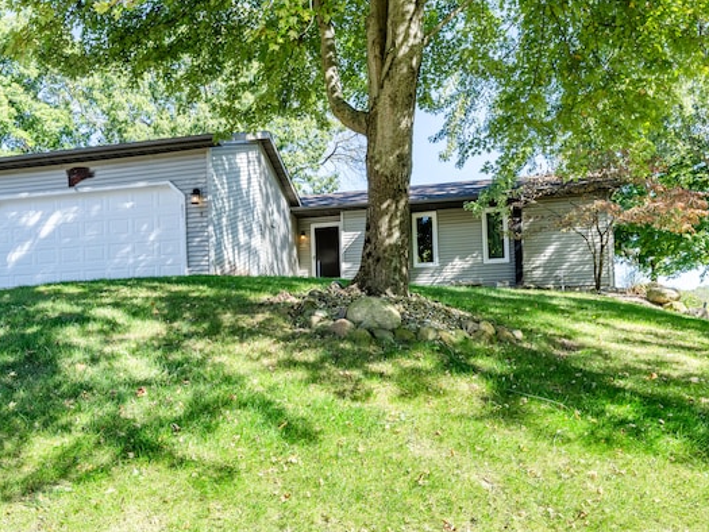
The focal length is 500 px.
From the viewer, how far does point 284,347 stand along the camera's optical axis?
4.60 m

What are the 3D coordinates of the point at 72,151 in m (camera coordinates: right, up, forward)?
(-6.41, 2.59, 11.20)

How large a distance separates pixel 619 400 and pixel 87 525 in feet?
12.1

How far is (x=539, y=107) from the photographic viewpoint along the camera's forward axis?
26.9 ft

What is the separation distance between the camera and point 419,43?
5.70 meters

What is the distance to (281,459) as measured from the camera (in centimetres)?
302

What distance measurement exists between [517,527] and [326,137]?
2178cm

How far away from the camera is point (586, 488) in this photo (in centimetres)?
289

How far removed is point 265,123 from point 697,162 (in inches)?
657

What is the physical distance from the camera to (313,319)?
521 cm

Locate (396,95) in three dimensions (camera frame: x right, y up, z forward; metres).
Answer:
(0.47, 1.93, 5.64)

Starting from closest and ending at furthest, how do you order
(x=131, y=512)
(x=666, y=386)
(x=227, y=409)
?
(x=131, y=512), (x=227, y=409), (x=666, y=386)

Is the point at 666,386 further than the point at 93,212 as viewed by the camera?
No

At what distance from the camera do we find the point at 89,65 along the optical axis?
26.4 feet

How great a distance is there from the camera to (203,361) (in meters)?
4.26

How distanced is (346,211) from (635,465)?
12.8 meters

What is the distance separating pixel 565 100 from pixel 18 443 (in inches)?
324

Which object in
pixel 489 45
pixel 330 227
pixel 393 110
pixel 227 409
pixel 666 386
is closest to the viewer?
pixel 227 409

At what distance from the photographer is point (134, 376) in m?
3.93

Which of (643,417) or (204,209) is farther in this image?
(204,209)

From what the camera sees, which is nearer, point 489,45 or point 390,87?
point 390,87

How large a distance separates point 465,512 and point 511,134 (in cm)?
749

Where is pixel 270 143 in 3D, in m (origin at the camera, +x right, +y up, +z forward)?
(-2.16, 3.15, 12.81)
